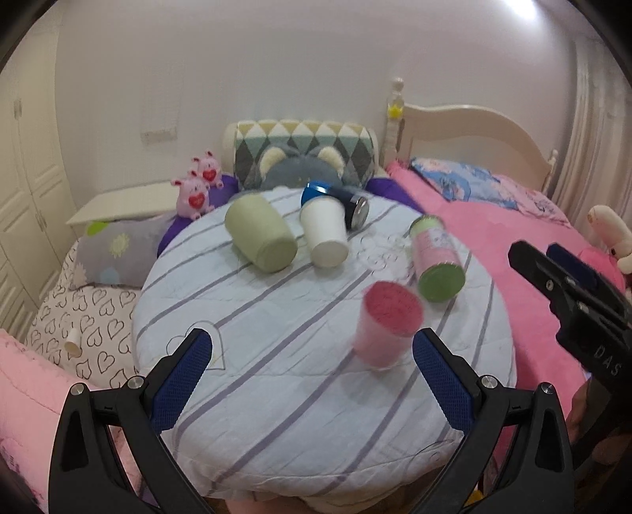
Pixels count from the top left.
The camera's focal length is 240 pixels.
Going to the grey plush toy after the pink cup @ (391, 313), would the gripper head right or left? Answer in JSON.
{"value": "left"}
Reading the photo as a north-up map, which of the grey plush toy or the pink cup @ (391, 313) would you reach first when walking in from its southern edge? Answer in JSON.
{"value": "the pink cup"}
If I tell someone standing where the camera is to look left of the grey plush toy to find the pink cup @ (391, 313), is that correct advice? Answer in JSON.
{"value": "no"}
